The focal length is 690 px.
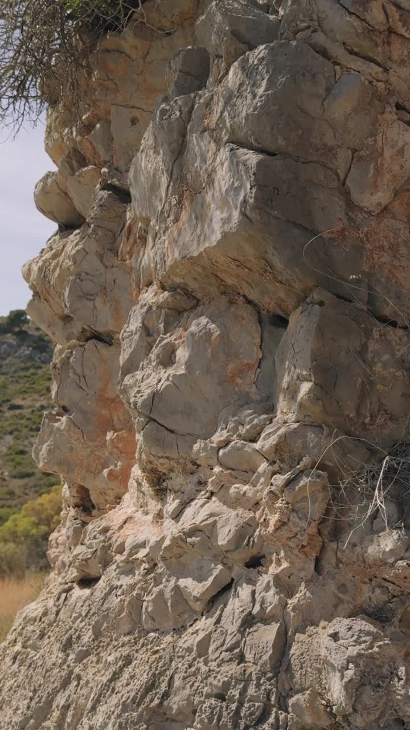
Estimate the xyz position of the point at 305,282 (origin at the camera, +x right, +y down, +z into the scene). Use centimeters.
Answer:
(46, -38, 319)

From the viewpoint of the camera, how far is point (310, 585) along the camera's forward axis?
2.95 m

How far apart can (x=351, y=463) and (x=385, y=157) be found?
1.46 m

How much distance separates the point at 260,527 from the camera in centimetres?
317

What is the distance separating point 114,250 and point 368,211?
271cm

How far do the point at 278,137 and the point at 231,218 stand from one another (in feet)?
1.43

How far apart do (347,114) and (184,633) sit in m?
2.57

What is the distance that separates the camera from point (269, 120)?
3250 mm

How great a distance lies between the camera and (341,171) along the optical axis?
3.33 meters

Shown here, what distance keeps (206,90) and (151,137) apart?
1.75 feet

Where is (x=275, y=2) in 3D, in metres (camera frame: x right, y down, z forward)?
(0.38, -1.94, 3.71)

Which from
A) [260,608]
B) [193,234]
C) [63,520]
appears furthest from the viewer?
[63,520]

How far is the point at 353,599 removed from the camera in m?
2.87

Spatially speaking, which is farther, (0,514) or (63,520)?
(0,514)

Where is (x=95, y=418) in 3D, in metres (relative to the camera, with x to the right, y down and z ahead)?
(-0.89, 0.44, 5.65)

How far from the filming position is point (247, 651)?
9.77 feet

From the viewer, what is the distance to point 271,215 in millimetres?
3178

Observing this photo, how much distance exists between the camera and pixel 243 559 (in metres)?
3.21

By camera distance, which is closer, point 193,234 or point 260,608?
point 260,608

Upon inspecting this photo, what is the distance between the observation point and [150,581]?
3.60 meters

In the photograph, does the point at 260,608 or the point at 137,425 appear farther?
the point at 137,425

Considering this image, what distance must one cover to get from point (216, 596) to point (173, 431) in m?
0.90

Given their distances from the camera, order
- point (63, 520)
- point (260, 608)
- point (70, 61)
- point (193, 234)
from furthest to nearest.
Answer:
point (63, 520) > point (70, 61) > point (193, 234) > point (260, 608)
